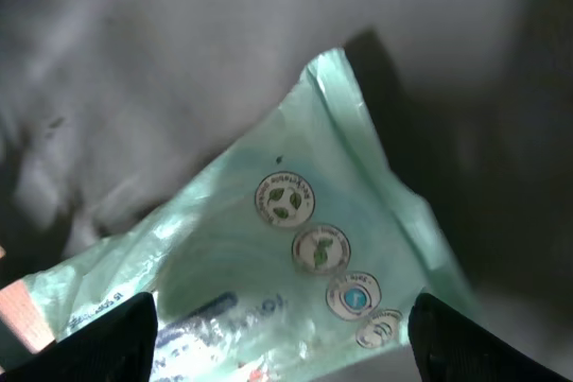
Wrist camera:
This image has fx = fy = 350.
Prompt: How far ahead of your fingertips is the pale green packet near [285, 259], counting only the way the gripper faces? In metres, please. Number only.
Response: 0.010

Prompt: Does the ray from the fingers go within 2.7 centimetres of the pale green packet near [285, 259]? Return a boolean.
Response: true

